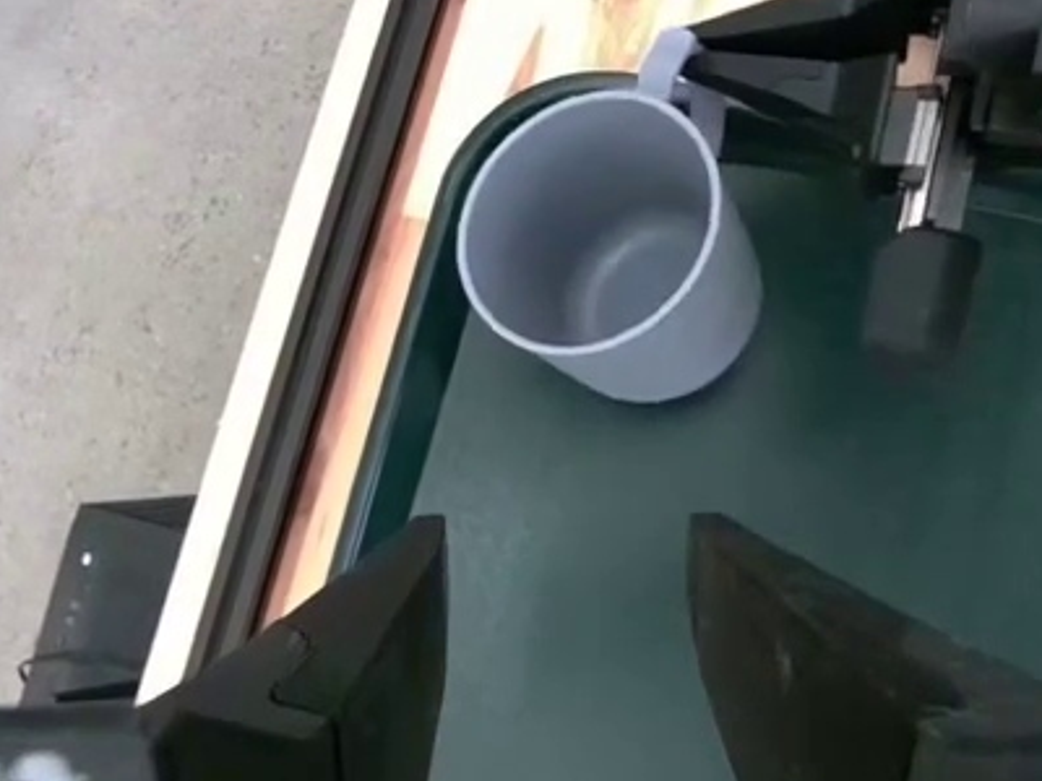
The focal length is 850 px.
[request] To pick up the cup at [605, 246], how wide is it across?
[reply] 89 mm
[request] The cup at [605, 246] — depth?
[reply] 357 mm
